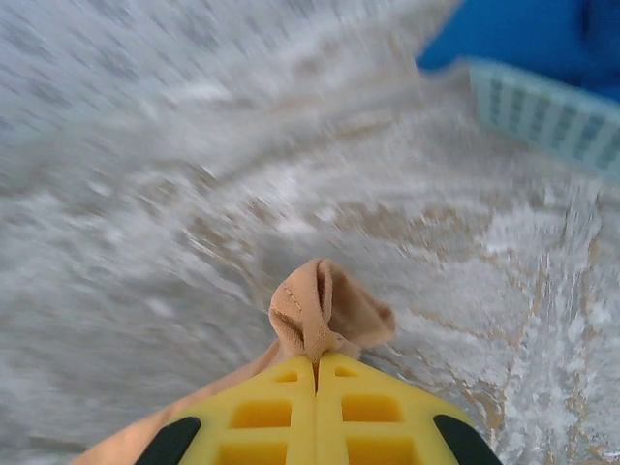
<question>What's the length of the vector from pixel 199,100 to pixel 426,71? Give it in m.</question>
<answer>roughly 0.264m</answer>
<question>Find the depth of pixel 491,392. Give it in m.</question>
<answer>0.248m.</answer>
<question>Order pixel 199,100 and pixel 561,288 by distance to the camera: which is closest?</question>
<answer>Pixel 561,288 is closer.</answer>
